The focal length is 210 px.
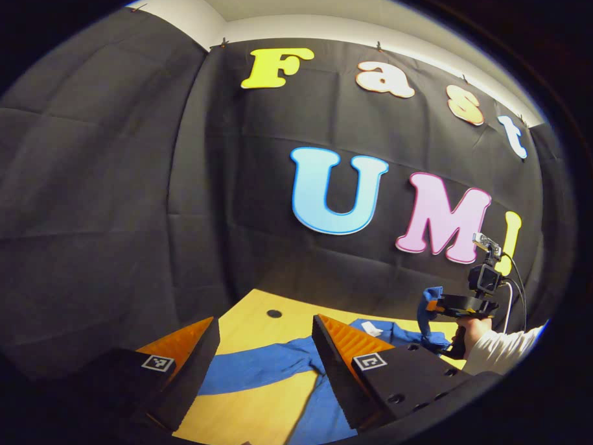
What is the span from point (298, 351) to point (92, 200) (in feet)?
2.632

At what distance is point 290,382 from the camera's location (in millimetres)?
350

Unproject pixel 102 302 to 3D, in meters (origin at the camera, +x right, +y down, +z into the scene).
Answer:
(-0.647, 0.306, 0.418)

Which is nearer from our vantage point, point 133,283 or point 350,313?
point 133,283

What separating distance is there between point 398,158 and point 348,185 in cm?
22.1

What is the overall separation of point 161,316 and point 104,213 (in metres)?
0.561

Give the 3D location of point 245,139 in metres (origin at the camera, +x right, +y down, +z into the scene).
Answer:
(-0.188, -0.371, 0.730)

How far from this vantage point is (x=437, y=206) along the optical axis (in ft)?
2.034

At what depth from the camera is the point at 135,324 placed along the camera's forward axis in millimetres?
537

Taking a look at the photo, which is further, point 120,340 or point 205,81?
point 205,81

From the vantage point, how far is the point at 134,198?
559 mm

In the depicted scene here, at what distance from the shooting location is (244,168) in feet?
2.449

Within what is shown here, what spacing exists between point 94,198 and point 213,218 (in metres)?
0.488

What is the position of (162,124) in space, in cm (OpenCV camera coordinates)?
(-50.2, -45.2, 60.1)

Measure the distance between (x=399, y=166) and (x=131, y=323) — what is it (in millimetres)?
1201

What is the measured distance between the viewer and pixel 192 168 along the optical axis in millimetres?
735

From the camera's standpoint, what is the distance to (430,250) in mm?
657

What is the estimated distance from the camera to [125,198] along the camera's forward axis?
20.64 inches

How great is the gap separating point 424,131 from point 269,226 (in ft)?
2.420

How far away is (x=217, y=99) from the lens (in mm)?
723
